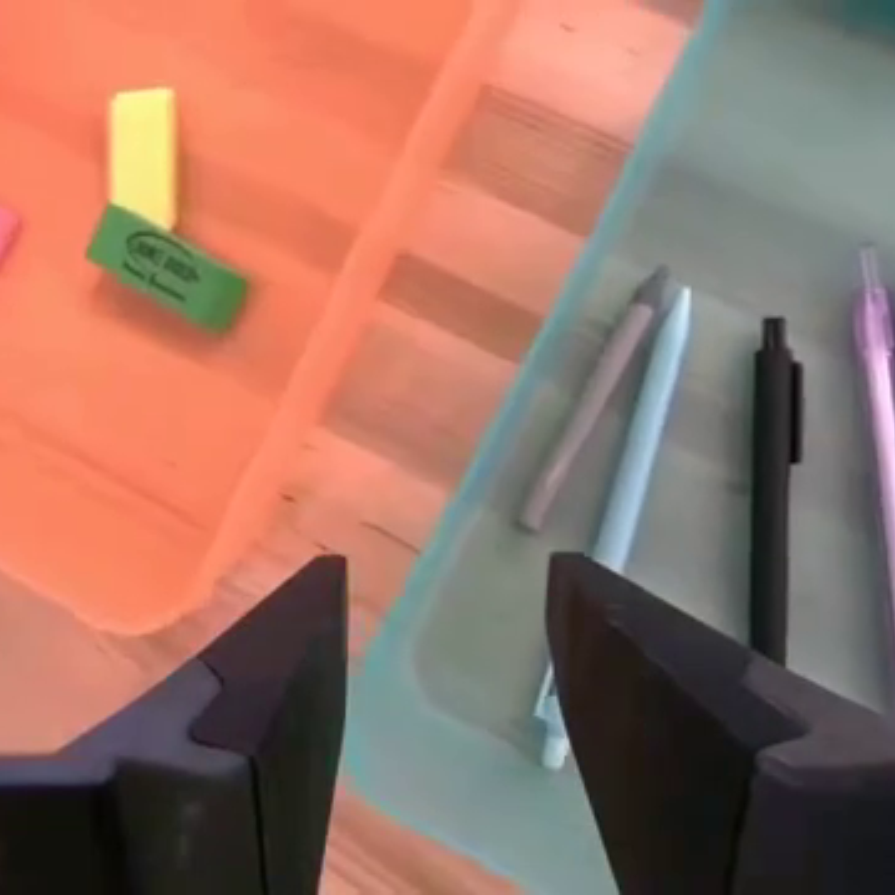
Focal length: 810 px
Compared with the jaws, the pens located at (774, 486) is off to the right.
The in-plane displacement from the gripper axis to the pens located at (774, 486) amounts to 0.10 meters right and 0.04 meters down.
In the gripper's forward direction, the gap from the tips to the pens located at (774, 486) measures 0.12 meters.
